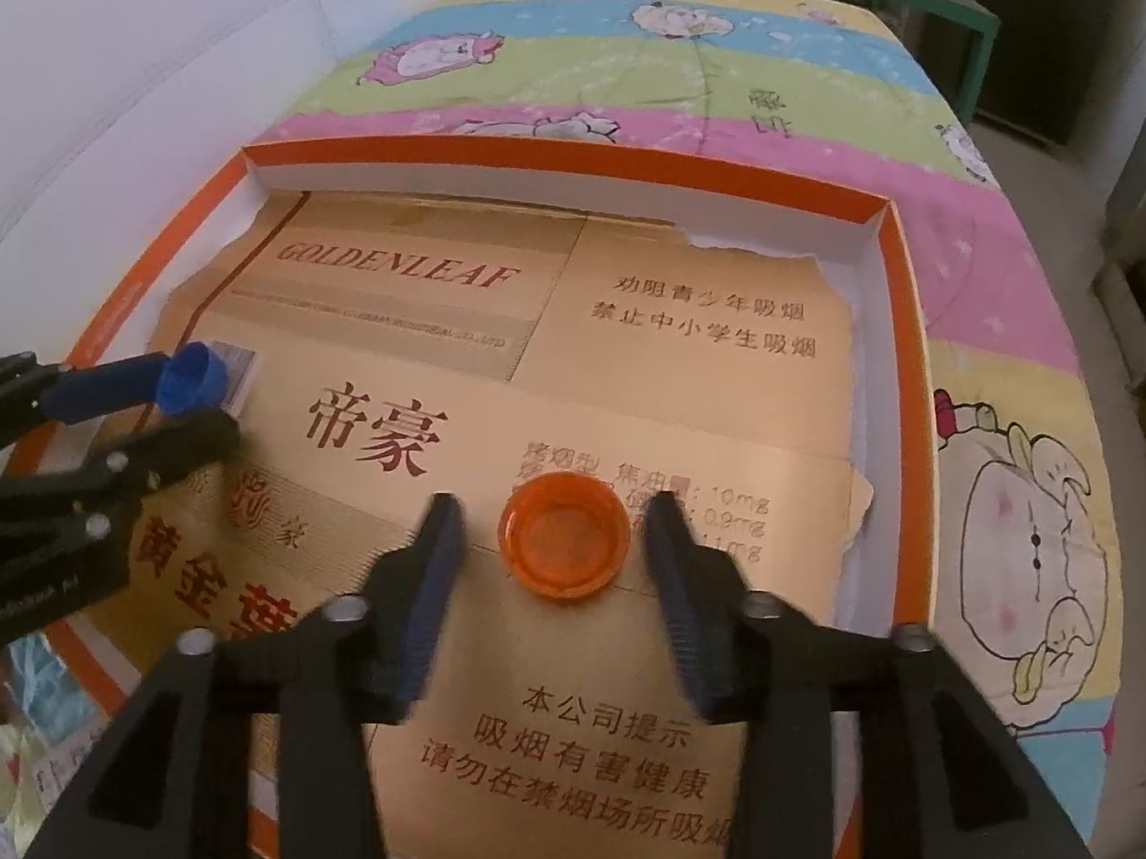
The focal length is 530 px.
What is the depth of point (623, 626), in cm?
11.3
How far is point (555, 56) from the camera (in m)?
0.310
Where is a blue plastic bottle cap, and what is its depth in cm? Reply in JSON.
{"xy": [193, 378], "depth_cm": 15.7}
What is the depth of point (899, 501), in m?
0.106
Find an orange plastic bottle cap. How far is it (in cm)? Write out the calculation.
Location: (565, 524)
Endpoints: (498, 535), (628, 535)
Size in pixels = 628 - 498 = 130 px
Actual size ~ 3.0 cm
Distance from the camera = focal length * actual size / size in pixels = 530 * 3.0 / 130 = 12.2 cm
